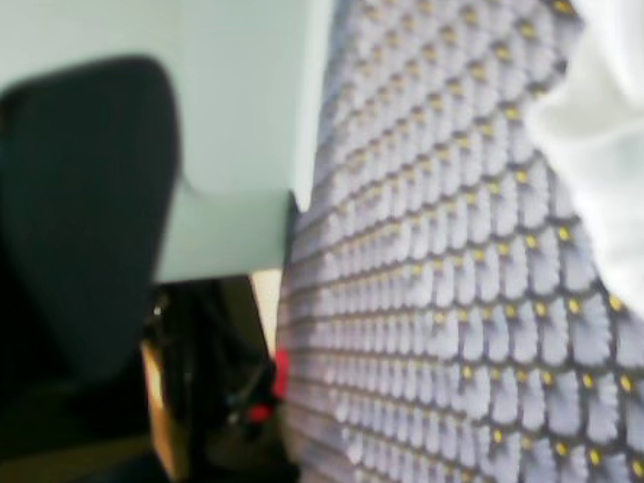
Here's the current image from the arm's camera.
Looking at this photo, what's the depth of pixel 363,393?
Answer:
59.6 centimeters
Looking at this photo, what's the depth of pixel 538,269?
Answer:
31.4 centimeters
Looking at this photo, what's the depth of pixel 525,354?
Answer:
33.0 centimeters
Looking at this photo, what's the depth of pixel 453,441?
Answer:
42.1 centimeters
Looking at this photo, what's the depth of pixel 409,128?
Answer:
45.7 centimeters
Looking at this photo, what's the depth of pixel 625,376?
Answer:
25.7 centimeters
